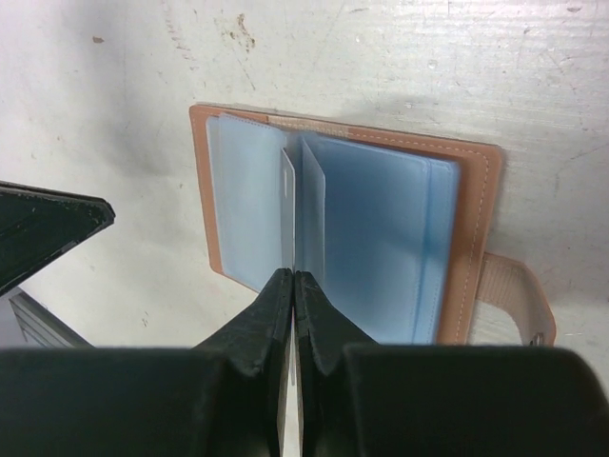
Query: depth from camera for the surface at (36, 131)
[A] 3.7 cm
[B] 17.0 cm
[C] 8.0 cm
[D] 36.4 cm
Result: [D]
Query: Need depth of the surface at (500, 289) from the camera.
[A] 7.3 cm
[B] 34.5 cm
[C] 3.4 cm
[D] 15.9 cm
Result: [D]
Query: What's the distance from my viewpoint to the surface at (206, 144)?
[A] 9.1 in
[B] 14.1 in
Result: [A]
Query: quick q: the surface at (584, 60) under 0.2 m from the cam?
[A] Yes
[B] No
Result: [A]
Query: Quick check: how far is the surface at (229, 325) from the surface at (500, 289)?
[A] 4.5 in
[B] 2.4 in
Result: [A]
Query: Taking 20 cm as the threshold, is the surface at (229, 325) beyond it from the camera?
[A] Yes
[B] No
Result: [B]
